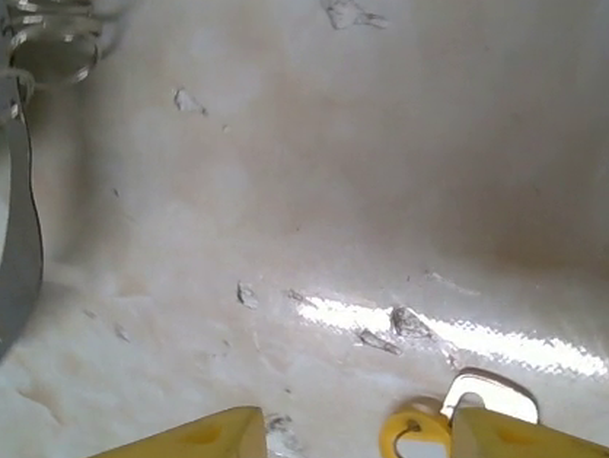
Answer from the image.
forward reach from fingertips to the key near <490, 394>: 29 millimetres.
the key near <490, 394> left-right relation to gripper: Right.
